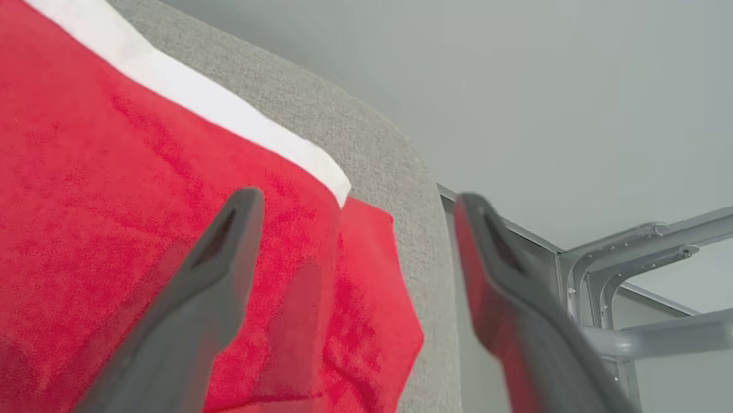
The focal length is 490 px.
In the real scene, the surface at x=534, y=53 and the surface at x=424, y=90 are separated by 14 cm, point to point.
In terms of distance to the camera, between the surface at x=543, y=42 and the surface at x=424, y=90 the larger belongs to the surface at x=424, y=90.
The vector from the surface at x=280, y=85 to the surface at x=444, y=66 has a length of 37 cm.
